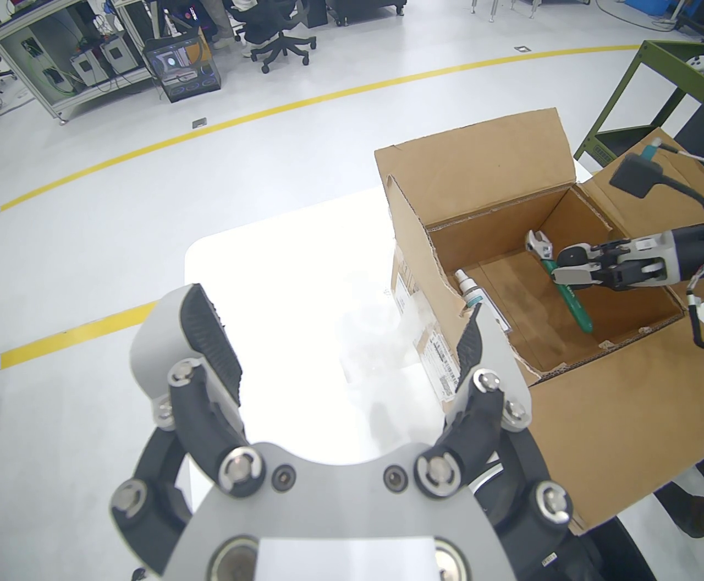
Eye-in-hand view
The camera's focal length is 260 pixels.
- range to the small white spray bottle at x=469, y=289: 43.1 centimeters
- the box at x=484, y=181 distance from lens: 37.8 centimeters
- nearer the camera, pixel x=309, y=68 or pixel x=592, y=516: pixel x=592, y=516
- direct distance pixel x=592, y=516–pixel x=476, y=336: 23.5 centimeters
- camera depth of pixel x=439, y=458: 6.0 centimeters
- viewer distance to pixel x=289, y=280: 55.2 centimeters
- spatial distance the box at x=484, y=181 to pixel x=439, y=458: 42.1 centimeters
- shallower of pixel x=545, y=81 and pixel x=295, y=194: pixel x=295, y=194
